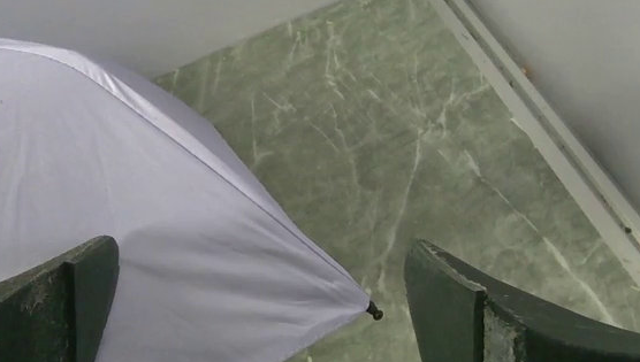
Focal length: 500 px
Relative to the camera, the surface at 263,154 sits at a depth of 54.9 centimeters.
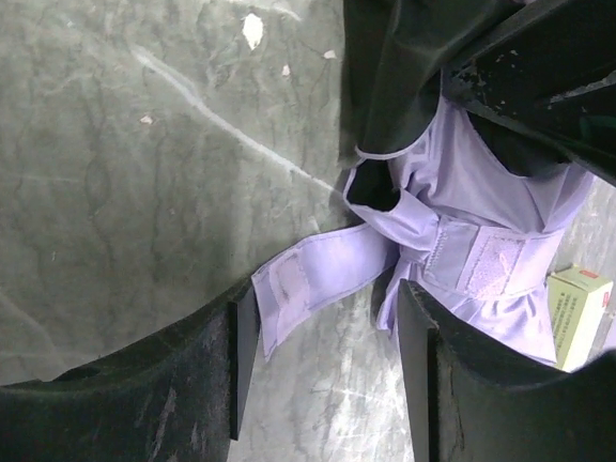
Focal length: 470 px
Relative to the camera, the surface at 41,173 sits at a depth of 10.7 centimeters.
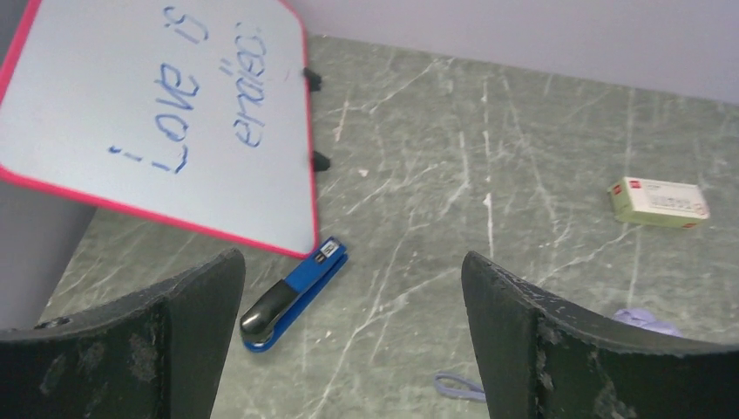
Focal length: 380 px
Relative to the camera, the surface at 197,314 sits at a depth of 10.4 centimeters.
